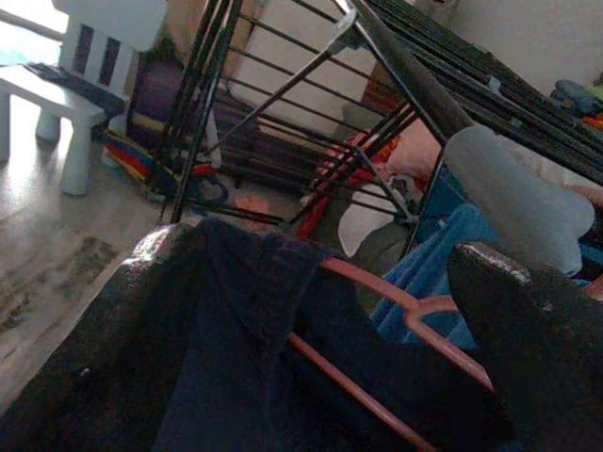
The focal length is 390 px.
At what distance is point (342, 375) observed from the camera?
26.6cm

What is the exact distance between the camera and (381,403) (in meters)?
0.260

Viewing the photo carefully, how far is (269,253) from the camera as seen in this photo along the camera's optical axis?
0.876ft

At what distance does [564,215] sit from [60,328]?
0.972 m

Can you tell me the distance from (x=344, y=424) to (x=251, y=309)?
0.104 meters

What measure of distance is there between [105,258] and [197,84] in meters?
0.529

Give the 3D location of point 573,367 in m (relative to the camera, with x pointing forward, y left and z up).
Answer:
(0.061, -0.043, -0.022)

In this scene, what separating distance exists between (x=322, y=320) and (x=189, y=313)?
19.1cm

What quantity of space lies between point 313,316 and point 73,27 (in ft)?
4.063

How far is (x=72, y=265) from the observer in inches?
38.31

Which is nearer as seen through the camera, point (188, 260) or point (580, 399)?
point (580, 399)

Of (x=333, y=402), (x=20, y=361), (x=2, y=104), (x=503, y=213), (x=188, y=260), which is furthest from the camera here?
(x=2, y=104)

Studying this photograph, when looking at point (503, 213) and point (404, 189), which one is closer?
point (503, 213)

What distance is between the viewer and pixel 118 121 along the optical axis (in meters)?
1.183

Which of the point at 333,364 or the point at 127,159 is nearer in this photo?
the point at 333,364

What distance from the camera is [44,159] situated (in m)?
1.218

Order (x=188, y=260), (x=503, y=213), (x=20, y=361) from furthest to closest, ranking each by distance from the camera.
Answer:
(x=20, y=361)
(x=503, y=213)
(x=188, y=260)

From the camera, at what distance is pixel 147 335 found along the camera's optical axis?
0.223ft

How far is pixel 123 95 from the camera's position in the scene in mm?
1189

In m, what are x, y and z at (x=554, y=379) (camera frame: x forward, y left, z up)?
(0.064, -0.043, -0.026)

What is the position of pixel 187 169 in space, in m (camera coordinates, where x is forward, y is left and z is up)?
(0.724, 0.220, 0.111)

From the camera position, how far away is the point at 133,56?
3.712 ft
